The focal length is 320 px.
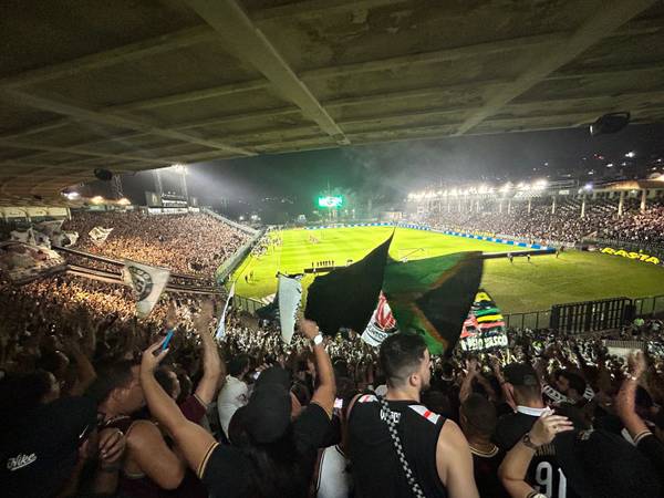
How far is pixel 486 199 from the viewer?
73.8 metres

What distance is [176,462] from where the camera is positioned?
6.77 ft

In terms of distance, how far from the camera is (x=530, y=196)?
58844 millimetres

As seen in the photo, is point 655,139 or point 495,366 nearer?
point 495,366

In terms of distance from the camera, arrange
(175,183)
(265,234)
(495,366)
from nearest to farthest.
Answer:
(495,366), (265,234), (175,183)

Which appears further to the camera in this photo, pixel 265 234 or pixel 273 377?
pixel 265 234

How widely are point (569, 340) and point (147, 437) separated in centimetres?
1388

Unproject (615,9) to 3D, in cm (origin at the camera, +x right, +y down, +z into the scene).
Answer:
(208, -175, 231)

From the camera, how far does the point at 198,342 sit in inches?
403

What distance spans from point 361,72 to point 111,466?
3.86 m

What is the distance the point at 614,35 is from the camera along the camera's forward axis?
273 cm

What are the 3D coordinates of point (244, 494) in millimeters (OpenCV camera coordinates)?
(-506, 1410, 1816)

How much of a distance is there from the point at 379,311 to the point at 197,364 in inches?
178

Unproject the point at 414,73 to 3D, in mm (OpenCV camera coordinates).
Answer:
(897, -1908, 3436)

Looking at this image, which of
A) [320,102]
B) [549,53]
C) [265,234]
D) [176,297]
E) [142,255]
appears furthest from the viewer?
[265,234]

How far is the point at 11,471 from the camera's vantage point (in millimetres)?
1849

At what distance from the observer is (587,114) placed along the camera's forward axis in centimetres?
478

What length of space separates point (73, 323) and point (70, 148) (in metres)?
4.33

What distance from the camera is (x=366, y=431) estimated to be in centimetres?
207

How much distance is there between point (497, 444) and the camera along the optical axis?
2717 millimetres

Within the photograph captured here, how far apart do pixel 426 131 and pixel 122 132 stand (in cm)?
499

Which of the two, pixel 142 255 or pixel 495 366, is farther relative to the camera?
pixel 142 255

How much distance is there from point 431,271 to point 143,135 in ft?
17.9
